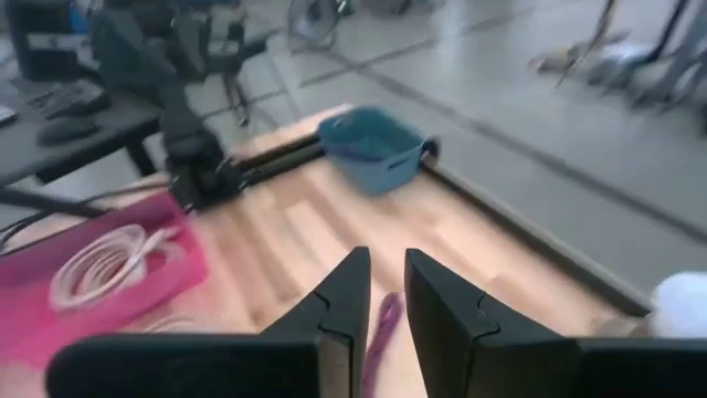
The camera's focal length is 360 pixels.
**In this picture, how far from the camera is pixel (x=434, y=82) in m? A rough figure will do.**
3.2 meters

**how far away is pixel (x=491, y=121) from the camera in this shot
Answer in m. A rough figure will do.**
2.6 meters

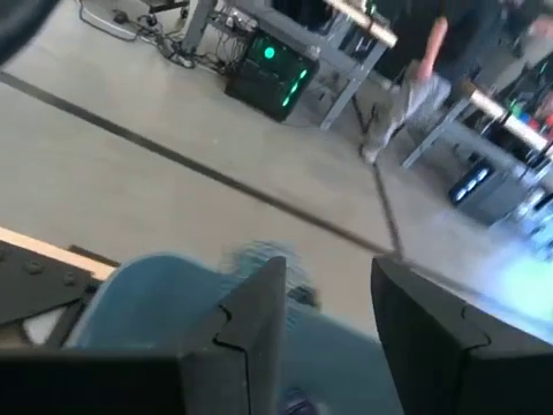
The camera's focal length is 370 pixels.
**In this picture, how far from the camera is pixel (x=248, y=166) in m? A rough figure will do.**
2.2 meters

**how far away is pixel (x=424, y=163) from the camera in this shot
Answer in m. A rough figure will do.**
3.9 meters

